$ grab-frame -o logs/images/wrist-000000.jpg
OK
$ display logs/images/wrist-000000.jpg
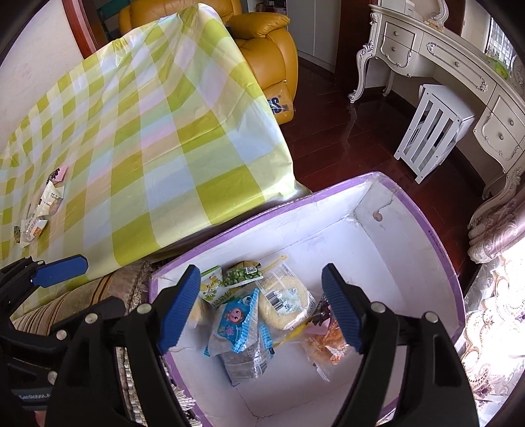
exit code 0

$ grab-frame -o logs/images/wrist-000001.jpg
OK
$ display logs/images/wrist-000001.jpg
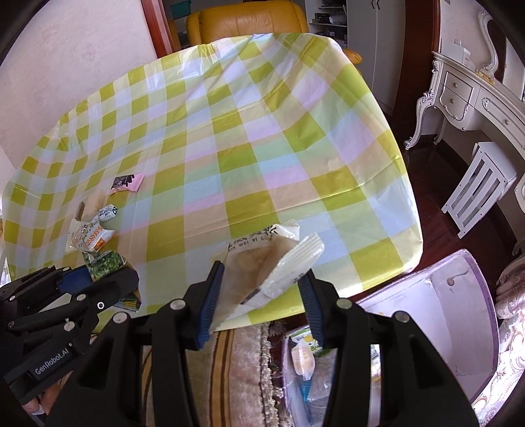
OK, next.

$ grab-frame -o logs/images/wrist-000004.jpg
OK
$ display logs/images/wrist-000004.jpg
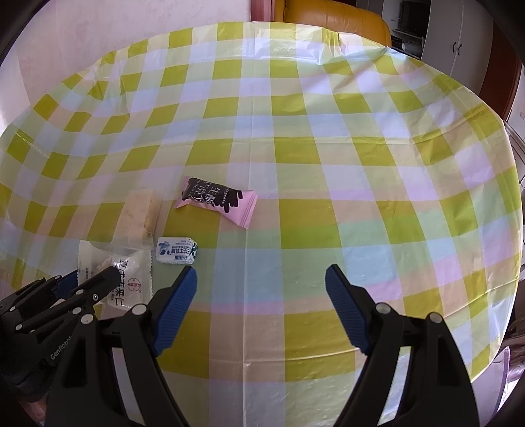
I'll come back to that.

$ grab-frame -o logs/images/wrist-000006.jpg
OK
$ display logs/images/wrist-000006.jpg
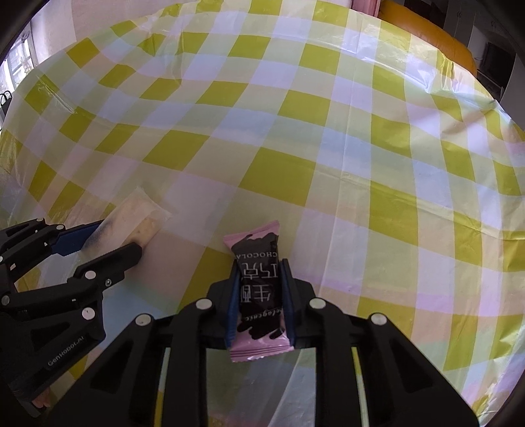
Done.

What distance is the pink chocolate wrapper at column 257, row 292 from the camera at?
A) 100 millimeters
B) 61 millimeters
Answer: A) 100 millimeters
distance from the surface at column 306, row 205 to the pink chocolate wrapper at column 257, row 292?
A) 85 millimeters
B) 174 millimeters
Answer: A) 85 millimeters
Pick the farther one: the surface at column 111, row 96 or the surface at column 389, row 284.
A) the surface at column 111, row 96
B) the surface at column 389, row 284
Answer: A) the surface at column 111, row 96
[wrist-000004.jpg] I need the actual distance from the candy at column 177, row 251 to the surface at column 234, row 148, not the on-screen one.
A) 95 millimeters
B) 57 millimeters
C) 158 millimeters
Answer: C) 158 millimeters
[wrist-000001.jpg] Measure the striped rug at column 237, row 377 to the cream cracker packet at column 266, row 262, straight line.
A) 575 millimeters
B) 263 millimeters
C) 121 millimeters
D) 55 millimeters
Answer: C) 121 millimeters
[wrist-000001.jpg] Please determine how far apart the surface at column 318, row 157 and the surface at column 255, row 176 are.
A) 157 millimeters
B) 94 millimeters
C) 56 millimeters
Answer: B) 94 millimeters
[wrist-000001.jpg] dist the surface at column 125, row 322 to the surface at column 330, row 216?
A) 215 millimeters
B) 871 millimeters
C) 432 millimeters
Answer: A) 215 millimeters
